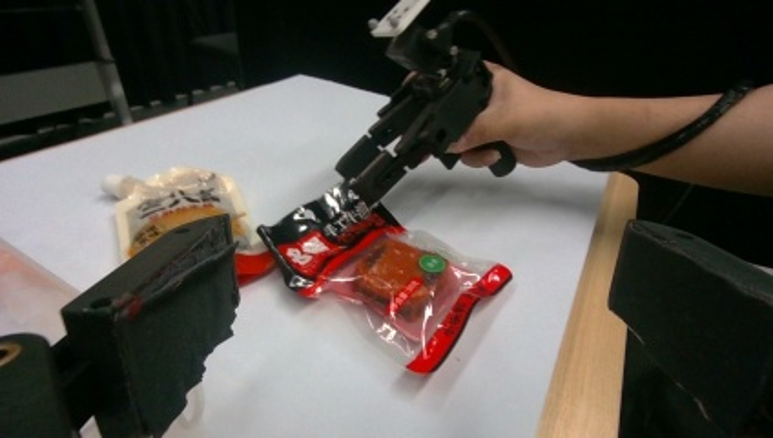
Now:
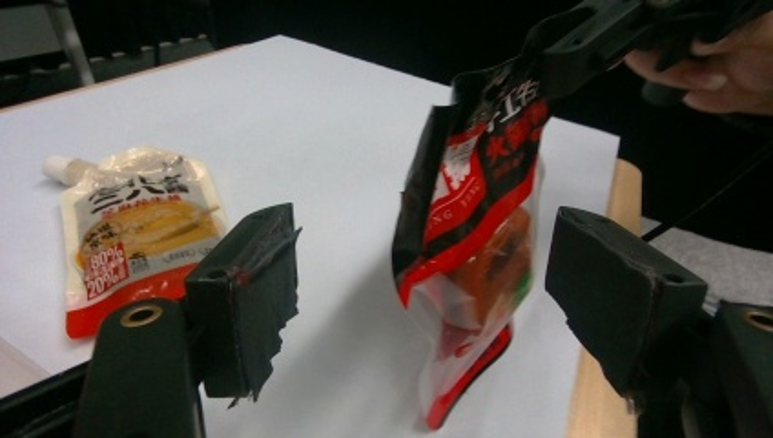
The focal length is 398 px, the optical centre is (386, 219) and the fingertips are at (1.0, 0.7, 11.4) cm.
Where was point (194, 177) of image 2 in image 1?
[224, 190]
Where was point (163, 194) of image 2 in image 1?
[199, 203]
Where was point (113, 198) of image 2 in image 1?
[158, 206]
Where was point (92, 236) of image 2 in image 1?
[141, 235]
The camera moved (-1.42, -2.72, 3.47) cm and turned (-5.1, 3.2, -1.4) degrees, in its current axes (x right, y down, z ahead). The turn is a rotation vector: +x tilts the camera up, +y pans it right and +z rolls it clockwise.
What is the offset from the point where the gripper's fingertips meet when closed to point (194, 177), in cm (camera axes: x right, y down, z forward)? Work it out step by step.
In image 1: (224, 190)
Lens distortion: small
Without the rotation = (224, 190) rotated by (5.1, -3.2, 1.4) degrees = (197, 148)
Disparity in y = 148 - 177 = -29 px
Pixels from centre = 148 - 219 = -71 px
Depth = (focal length × move down - pixels from centre × move ahead) / disparity = (398 × (-2.72) - (-71) × 3.47) / (-29) = (-1082.56 - (-246.37)) / (-29) = -836.19 / (-29) = 28.8 cm
Right of the camera ≈ -14.1 cm
Down from the camera ≈ -3.1 cm
Offset = (right, down, depth) - fingertips = (-14.1, -3.1, 28.8) - (1.0, 0.7, 11.4) = (-15.1, -3.8, 17.4) cm
Would closing now pinch that exact spot? no
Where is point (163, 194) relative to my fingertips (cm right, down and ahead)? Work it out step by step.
In image 1: (199, 203)
Lens distortion: small
Without the rotation = (199, 203) rotated by (5.1, -3.2, 1.4) degrees = (170, 161)
Disparity in y = 161 - 194 = -33 px
Pixels from centre = 161 - 219 = -58 px
Depth = (focal length × move down - pixels from centre × move ahead) / disparity = (398 × (-2.72) - (-58) × 3.47) / (-33) = (-1082.56 - (-201.26)) / (-33) = -881.3 / (-33) = 26.7 cm
Right of the camera ≈ -15.2 cm
Down from the camera ≈ -1.7 cm
Offset = (right, down, depth) - fingertips = (-15.2, -1.7, 26.7) - (1.0, 0.7, 11.4) = (-16.2, -2.4, 15.3) cm
Would closing now pinch that exact spot? no
